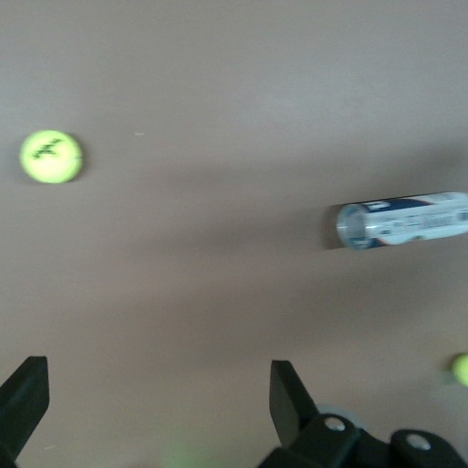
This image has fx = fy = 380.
For the quickest grab of the tennis ball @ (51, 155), should the gripper parked at the left or right edge of the picture be used? Format: JSON
=> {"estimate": "left"}
With 12 o'clock as straight ahead, which is closer to the direction of the tennis ball for a viewer in front of the camera looking back at it: 9 o'clock or 3 o'clock? Format: JSON
=> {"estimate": "3 o'clock"}
